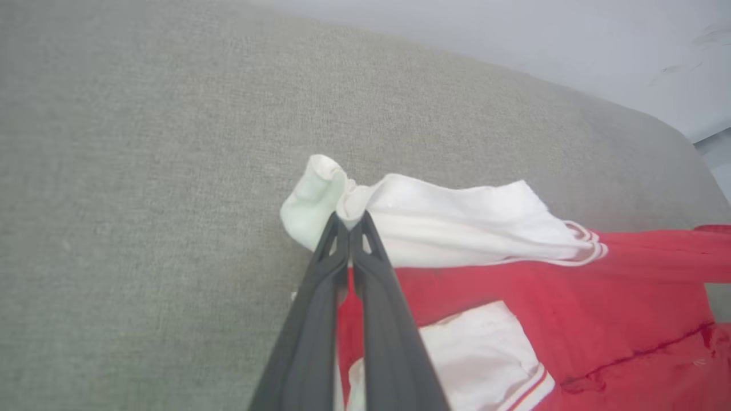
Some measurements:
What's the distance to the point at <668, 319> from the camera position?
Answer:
10.0 inches.
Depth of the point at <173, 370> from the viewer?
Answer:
5.7 inches.
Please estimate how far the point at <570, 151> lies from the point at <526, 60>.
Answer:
13.1 inches.
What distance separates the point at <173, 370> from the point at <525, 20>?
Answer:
25.8 inches.
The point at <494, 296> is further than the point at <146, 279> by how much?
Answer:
2.3 inches.
